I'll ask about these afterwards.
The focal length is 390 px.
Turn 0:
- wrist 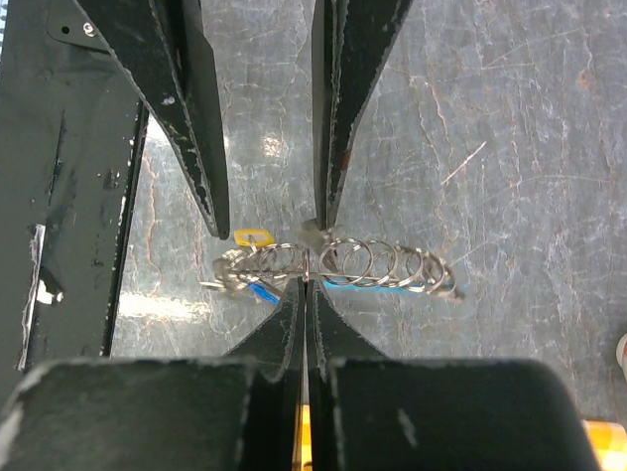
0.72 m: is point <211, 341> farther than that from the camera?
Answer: Nope.
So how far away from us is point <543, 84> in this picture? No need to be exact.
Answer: The camera is separated from point <543, 84> by 0.41 m.
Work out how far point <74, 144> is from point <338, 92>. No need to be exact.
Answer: Straight-line distance, point <74, 144> to point <338, 92>: 0.33 m.
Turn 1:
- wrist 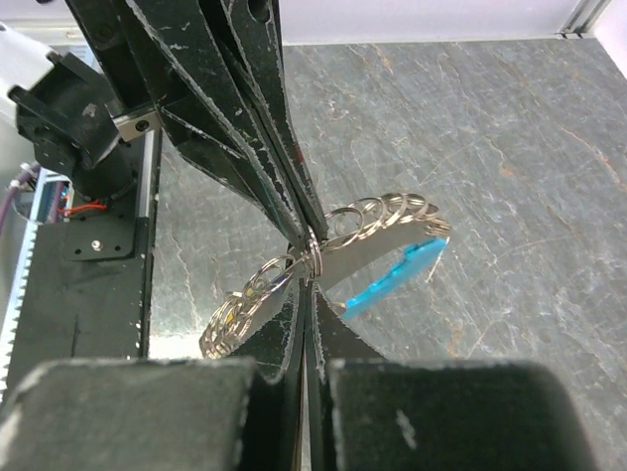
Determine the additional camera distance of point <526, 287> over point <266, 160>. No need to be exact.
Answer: Depth-wise, point <526, 287> exceeds point <266, 160> by 0.29 m.
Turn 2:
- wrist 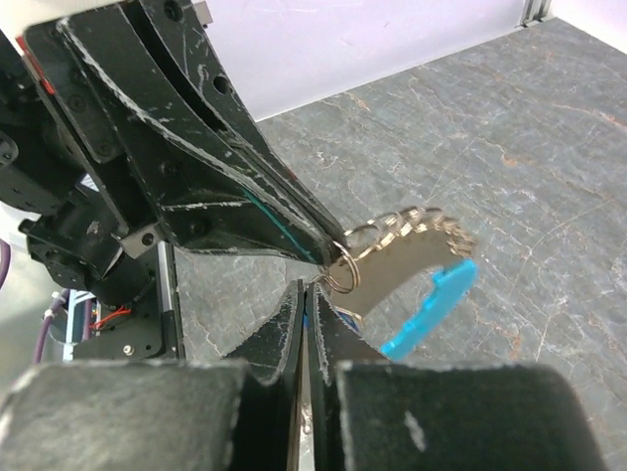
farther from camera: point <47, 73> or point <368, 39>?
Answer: Between point <47, 73> and point <368, 39>, the object deeper in the scene is point <368, 39>.
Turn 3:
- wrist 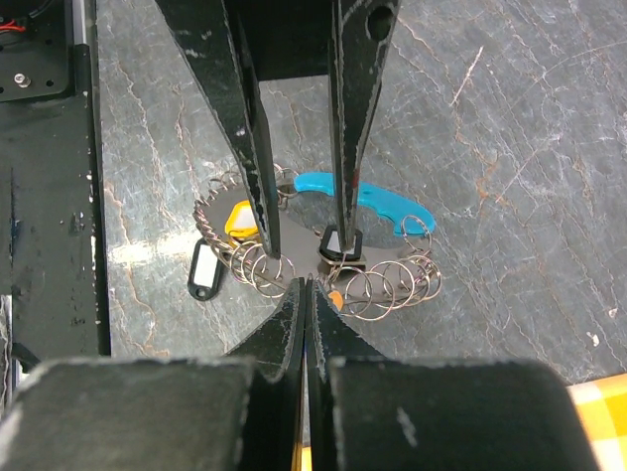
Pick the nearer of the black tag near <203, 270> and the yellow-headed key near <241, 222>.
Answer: Measured from the camera, the closer of the black tag near <203, 270> and the yellow-headed key near <241, 222> is the yellow-headed key.
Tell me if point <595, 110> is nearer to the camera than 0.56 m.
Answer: Yep.
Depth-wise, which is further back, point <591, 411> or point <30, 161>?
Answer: Of point <591, 411> and point <30, 161>, the one farther from the camera is point <30, 161>.
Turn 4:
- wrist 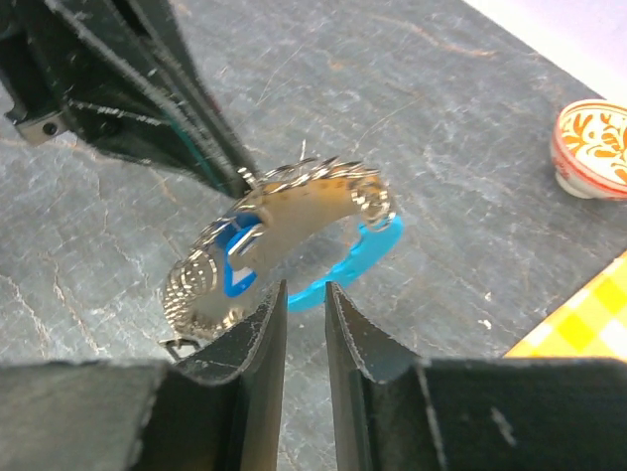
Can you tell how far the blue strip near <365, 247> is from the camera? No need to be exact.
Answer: The depth of the blue strip near <365, 247> is 0.22 m.
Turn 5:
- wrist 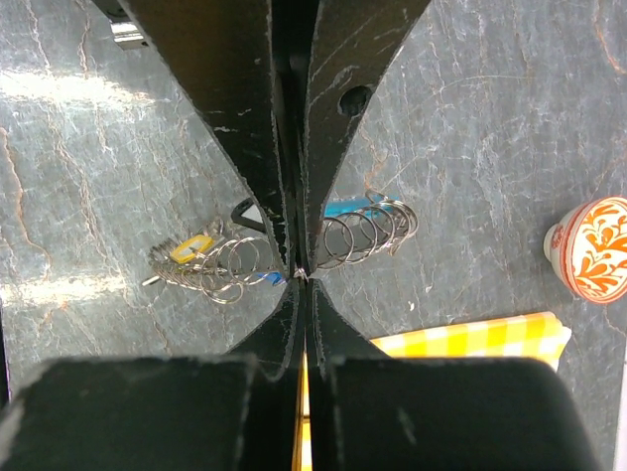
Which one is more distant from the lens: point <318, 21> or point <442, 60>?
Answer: Depth comparison of point <318, 21> and point <442, 60>: the farther is point <442, 60>.
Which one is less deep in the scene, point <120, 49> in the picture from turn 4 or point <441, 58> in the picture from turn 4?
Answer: Comparing point <120, 49> in the picture from turn 4 and point <441, 58> in the picture from turn 4, the smaller distance from the camera belongs to point <120, 49> in the picture from turn 4.
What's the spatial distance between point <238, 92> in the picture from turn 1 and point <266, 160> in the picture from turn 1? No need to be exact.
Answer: Taking depth into account, point <238, 92> in the picture from turn 1 and point <266, 160> in the picture from turn 1 are 0.02 m apart.
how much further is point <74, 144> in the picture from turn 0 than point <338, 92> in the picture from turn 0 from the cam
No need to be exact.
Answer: The distance from the camera to point <74, 144> in the picture from turn 0 minus the distance to point <338, 92> in the picture from turn 0 comes out to 0.24 m.
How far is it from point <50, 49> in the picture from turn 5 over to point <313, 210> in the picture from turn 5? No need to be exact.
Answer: The 3D distance between point <50, 49> in the picture from turn 5 and point <313, 210> in the picture from turn 5 comes to 0.27 m.
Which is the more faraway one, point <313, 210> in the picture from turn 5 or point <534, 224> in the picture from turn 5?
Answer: Of point <313, 210> in the picture from turn 5 and point <534, 224> in the picture from turn 5, the one with the larger depth is point <534, 224> in the picture from turn 5.
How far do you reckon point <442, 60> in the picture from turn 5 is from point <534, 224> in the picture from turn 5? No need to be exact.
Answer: Straight-line distance, point <442, 60> in the picture from turn 5 to point <534, 224> in the picture from turn 5: 0.21 m.
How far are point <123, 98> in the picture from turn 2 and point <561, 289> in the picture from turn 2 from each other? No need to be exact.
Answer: The straight-line distance between point <123, 98> in the picture from turn 2 and point <561, 289> in the picture from turn 2 is 0.40 m.
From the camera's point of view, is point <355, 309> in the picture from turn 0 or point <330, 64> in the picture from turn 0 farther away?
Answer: Out of point <330, 64> in the picture from turn 0 and point <355, 309> in the picture from turn 0, the one further from the camera is point <355, 309> in the picture from turn 0.
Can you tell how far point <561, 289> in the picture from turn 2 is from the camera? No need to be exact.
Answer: Point <561, 289> in the picture from turn 2 is at a depth of 0.37 m.
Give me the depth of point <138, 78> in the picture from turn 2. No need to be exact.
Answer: Seen from the camera, point <138, 78> in the picture from turn 2 lies at a depth of 0.14 m.
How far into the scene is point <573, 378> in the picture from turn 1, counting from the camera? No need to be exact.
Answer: The distance from the camera to point <573, 378> in the picture from turn 1 comes out to 0.38 m.
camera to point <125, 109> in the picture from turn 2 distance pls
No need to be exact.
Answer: Point <125, 109> in the picture from turn 2 is at a depth of 0.15 m.
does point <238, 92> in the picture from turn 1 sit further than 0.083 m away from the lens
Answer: Yep.
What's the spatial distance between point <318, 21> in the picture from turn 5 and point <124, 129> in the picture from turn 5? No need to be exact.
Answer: Measured in 3D, the distance from point <318, 21> in the picture from turn 5 to point <124, 129> in the picture from turn 5 is 0.27 m.
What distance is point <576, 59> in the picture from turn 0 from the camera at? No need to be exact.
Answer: From the lens, point <576, 59> in the picture from turn 0 is about 0.42 m away.
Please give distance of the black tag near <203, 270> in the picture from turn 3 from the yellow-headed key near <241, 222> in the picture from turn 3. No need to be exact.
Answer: Measured point to point, the black tag near <203, 270> in the picture from turn 3 and the yellow-headed key near <241, 222> in the picture from turn 3 are 0.07 m apart.
